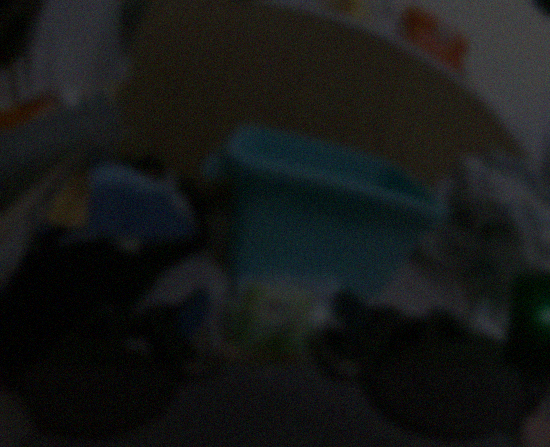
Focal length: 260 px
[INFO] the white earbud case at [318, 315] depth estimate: 23.0 centimeters
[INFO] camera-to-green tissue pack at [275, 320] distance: 19.3 centimeters
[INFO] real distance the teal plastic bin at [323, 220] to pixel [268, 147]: 16.9 centimeters
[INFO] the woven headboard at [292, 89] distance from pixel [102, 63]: 44.1 centimeters
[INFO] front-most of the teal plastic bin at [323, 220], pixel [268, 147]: The teal plastic bin at [323, 220]
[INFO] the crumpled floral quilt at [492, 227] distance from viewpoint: 32.0 centimeters
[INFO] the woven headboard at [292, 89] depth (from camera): 41.9 centimeters
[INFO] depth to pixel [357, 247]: 27.5 centimeters
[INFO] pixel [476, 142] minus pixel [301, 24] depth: 11.9 centimeters
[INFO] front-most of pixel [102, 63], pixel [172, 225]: Pixel [172, 225]
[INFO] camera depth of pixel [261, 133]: 35.5 centimeters
